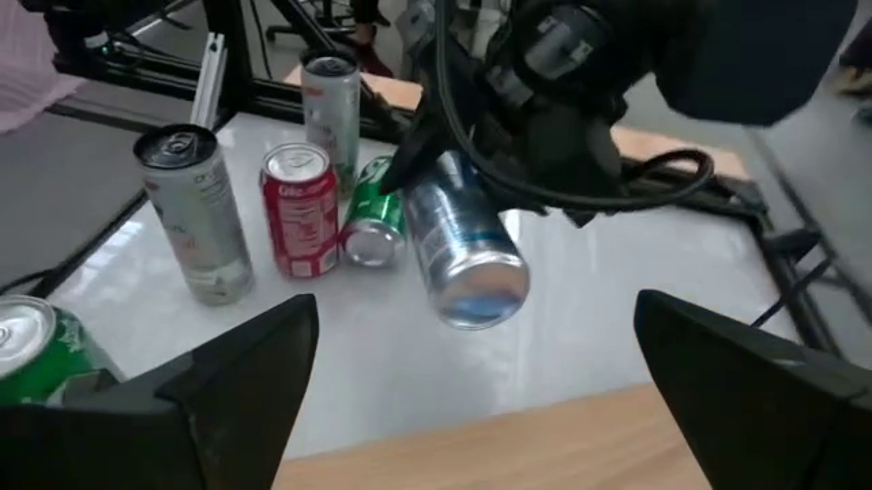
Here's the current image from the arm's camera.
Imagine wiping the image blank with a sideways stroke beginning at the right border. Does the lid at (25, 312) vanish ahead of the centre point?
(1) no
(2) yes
(1)
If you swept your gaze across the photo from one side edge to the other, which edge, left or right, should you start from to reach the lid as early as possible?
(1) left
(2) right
(1)
